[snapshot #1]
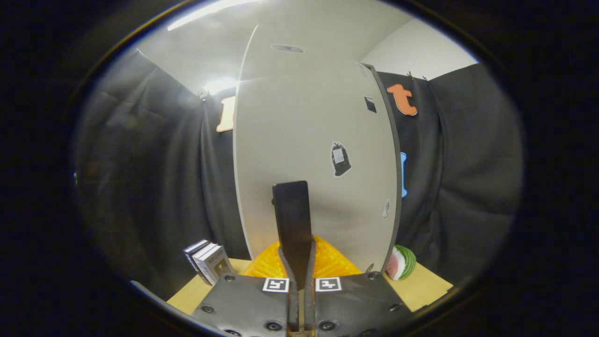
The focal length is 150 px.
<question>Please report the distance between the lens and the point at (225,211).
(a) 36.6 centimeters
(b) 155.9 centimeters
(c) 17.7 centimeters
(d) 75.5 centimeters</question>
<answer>(d) 75.5 centimeters</answer>
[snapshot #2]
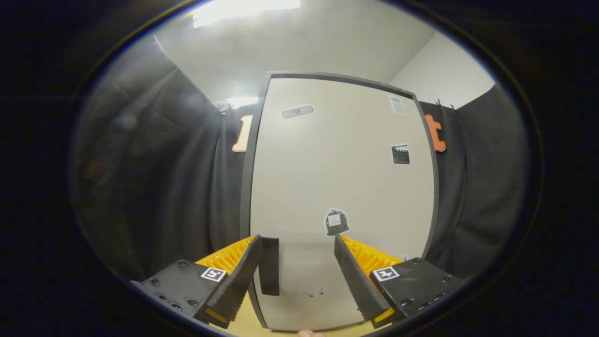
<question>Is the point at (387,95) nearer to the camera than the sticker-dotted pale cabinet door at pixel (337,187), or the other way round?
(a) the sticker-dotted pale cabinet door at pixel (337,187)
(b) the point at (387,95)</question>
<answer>(a) the sticker-dotted pale cabinet door at pixel (337,187)</answer>
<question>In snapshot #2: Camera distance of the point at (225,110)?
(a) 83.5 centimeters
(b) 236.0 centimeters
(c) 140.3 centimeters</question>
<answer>(a) 83.5 centimeters</answer>
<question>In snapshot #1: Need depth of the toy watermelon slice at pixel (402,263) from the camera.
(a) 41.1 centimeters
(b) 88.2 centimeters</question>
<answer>(a) 41.1 centimeters</answer>
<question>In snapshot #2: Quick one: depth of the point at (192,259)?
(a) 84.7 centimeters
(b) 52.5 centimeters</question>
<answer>(b) 52.5 centimeters</answer>
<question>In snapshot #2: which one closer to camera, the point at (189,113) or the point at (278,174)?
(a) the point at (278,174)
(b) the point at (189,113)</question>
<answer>(a) the point at (278,174)</answer>
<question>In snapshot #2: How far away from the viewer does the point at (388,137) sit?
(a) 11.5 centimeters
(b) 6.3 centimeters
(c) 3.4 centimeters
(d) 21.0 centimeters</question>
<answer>(d) 21.0 centimeters</answer>
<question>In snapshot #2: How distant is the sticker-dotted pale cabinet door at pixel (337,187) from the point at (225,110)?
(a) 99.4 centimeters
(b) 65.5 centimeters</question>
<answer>(a) 99.4 centimeters</answer>
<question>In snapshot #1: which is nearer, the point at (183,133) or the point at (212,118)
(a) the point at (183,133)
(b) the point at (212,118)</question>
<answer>(a) the point at (183,133)</answer>
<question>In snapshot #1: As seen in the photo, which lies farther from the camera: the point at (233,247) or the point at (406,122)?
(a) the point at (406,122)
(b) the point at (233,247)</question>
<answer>(b) the point at (233,247)</answer>
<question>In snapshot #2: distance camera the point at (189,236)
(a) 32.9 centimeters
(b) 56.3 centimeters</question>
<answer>(b) 56.3 centimeters</answer>
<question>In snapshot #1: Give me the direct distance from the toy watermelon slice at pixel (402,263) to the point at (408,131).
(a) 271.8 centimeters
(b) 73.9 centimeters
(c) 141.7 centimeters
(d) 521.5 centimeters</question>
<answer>(b) 73.9 centimeters</answer>
